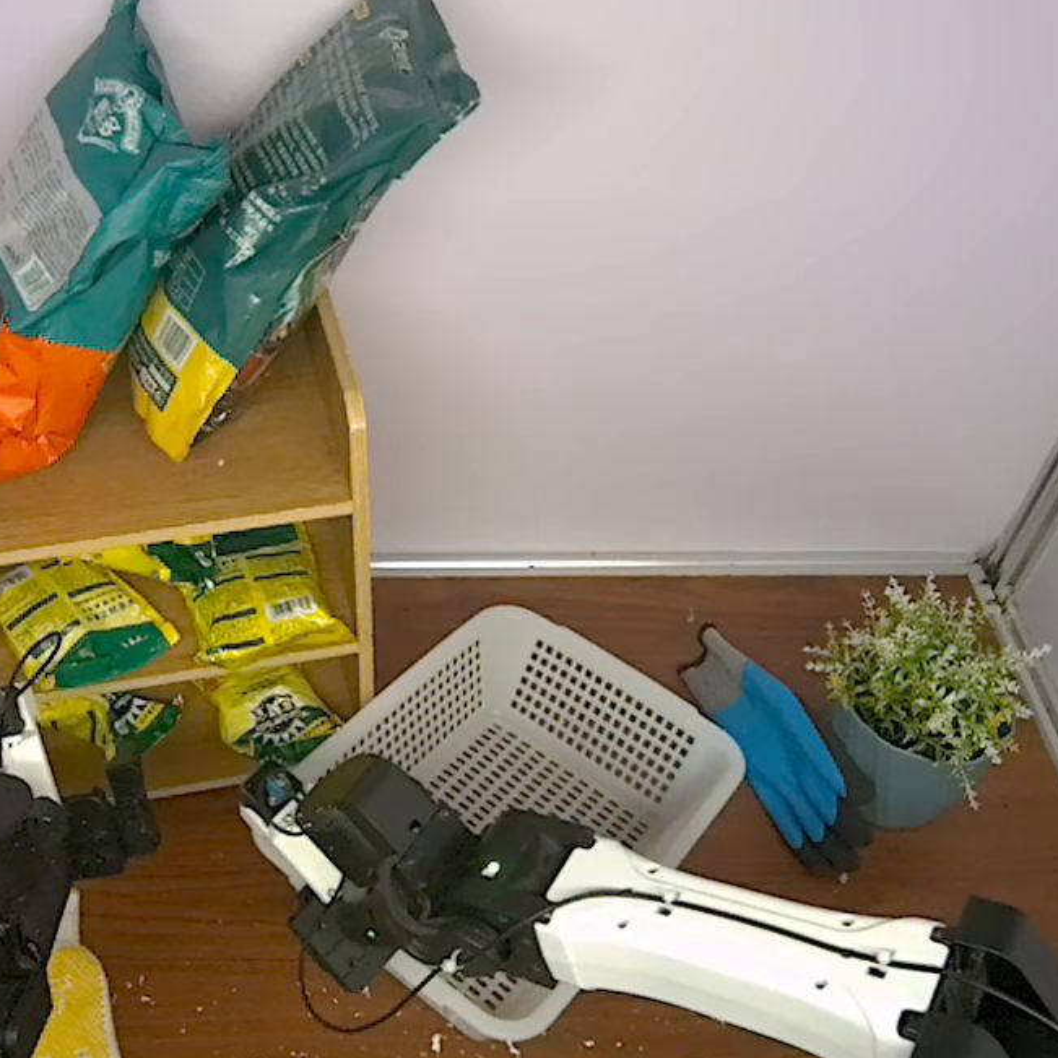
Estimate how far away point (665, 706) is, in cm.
100.0
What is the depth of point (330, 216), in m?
0.755
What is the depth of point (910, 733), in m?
0.923
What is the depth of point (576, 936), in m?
0.566
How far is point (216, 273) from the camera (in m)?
0.776
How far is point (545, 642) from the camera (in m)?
1.047
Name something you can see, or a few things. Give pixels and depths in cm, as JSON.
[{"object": "potted green plant", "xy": [927, 696], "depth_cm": 91.4}]
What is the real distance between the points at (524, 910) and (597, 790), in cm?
48.8
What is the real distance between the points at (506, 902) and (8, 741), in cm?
33.1
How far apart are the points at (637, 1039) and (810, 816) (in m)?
0.252
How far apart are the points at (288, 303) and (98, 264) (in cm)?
12.3
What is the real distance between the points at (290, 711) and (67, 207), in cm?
46.4
